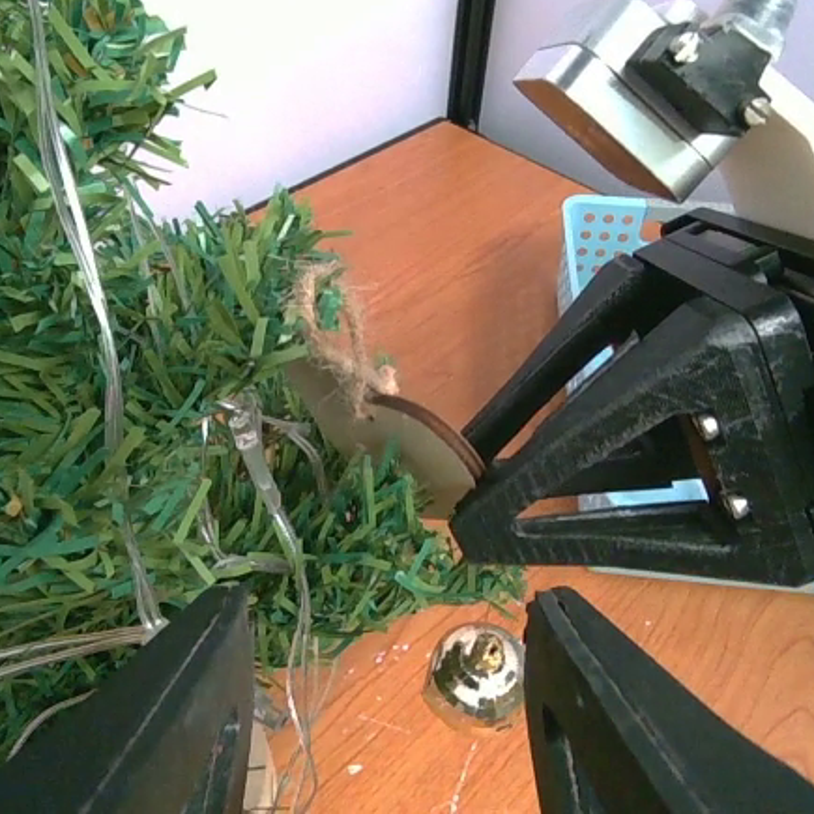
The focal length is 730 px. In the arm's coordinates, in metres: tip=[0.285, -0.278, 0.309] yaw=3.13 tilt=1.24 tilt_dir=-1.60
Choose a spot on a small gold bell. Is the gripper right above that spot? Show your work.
Small gold bell: pixel (474, 678)
Spot straight below the gripper: below the image
Error right in the image ≈ 0.036 m
Error up in the image ≈ 0.062 m
Image right, in the arm's axes = (cos(yaw), sin(yaw)) = (cos(3.13), sin(3.13)) = (-1.000, 0.012)
Image up, in the arm's axes = (-sin(yaw), cos(yaw)) = (-0.012, -1.000)
Move = error right × image right + error up × image up = 0.036 × (-1.000, 0.012) + 0.062 × (-0.012, -1.000) = (-0.037, -0.062) m
New position = tip + move = (0.285, -0.278) + (-0.037, -0.062) = (0.248, -0.340) m
Distance to move = √((-0.037)² + (-0.062)²) = 0.072 m
Lined up (within 0.02 m)? 0.072 ≥ 0.02, so no
